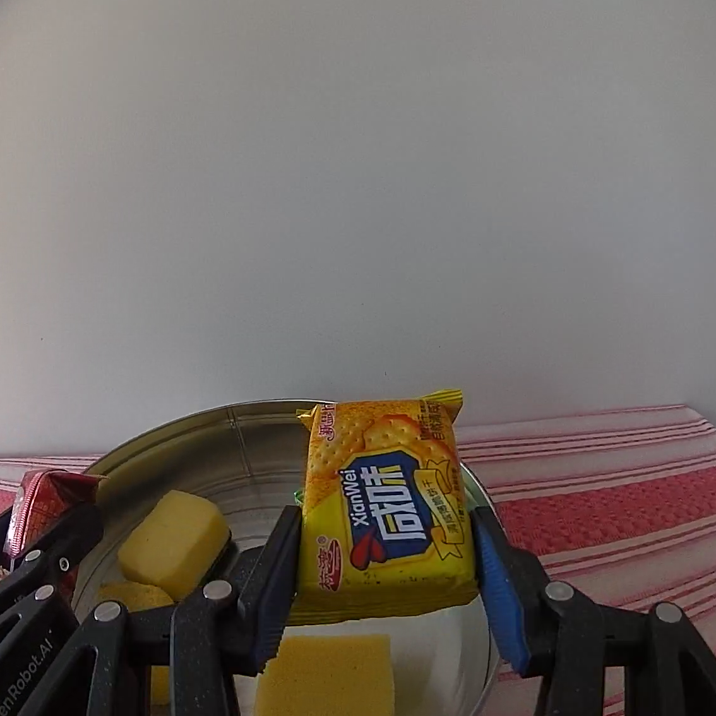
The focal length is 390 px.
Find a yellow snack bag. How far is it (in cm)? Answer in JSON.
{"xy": [386, 539], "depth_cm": 10.2}
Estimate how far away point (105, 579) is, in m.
0.20
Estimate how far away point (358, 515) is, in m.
0.11
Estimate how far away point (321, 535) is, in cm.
10.3
